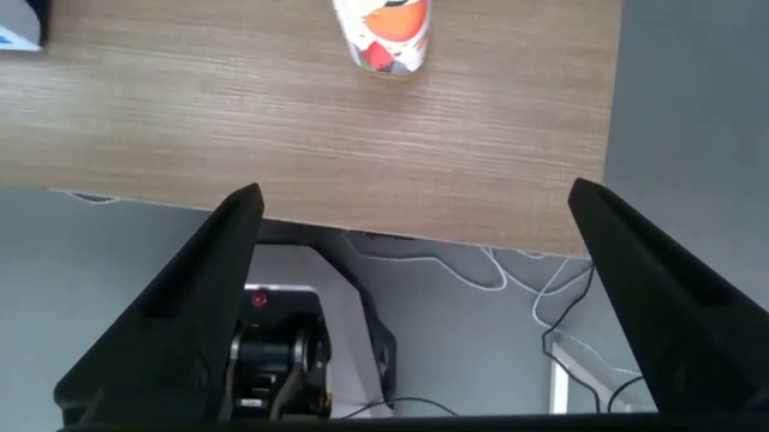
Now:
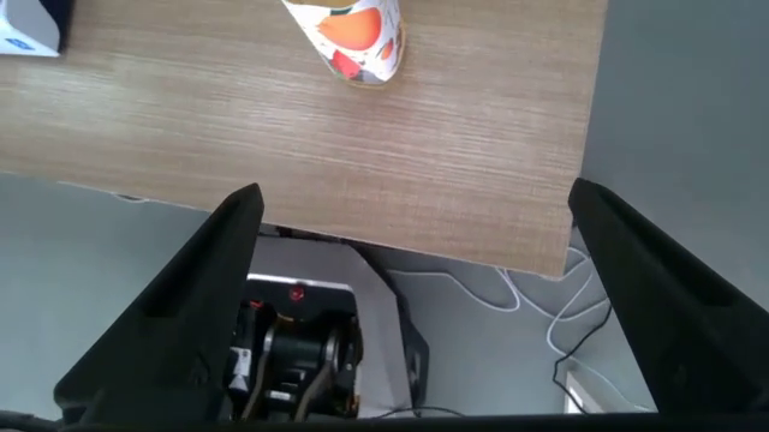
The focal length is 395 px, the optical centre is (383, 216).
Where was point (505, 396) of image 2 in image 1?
[496, 371]
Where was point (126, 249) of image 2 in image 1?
[93, 253]
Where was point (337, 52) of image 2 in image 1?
[374, 43]
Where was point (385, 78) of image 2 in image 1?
[412, 69]
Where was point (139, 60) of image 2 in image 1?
[135, 53]
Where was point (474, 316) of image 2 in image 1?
[462, 297]
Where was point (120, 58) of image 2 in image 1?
[112, 50]
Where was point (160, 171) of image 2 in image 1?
[170, 172]
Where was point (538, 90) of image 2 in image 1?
[563, 78]
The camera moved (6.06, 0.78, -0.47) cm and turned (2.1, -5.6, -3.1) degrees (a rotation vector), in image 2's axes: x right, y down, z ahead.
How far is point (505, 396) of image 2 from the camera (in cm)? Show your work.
In image 1: (496, 371)
Lens distortion: small
Corrected for the turn = (496, 371) rotated by (-2.1, 5.6, 3.1) degrees = (532, 401)
Shift in x = 532 - 505 = 27 px
Pixels from centre = 532 - 383 = 149 px
Depth = (focal length * move right - pixels from centre * move ahead) / shift = (395 * 6.06 - 149 * (-0.47)) / 27 = (2393.7 - (-70.03)) / 27 = 2463.73 / 27 = 91.2 cm
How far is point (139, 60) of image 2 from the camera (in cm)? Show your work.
In image 1: (135, 53)
Lens distortion: small
Corrected for the turn = (135, 53) rotated by (-2.1, 5.6, 3.1) degrees = (197, 66)
Shift in x = 197 - 139 = 58 px
Pixels from centre = 197 - 383 = -186 px
Depth = (focal length * move right - pixels from centre * move ahead) / shift = (395 * 6.06 - (-186) * (-0.47)) / 58 = (2393.7 - 87.42) / 58 = 2306.28 / 58 = 39.8 cm
